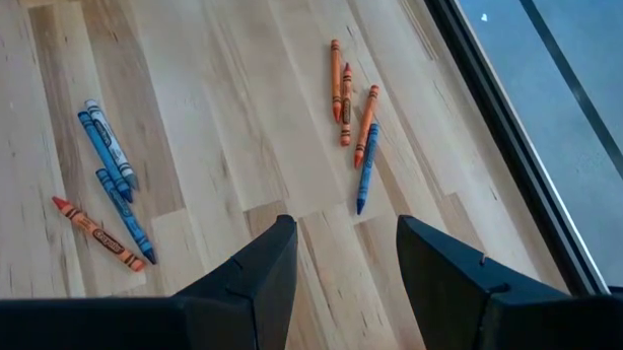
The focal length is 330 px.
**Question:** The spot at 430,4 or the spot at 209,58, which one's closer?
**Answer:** The spot at 209,58.

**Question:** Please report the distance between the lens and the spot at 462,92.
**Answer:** 36.1 cm.

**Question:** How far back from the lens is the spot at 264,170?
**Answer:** 30.6 cm.

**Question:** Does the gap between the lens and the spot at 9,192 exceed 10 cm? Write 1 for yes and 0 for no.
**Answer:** 1

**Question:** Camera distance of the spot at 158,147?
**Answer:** 29.7 cm.

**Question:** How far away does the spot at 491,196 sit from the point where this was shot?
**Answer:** 33.3 cm.

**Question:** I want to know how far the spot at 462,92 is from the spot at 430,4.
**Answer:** 11.6 cm.

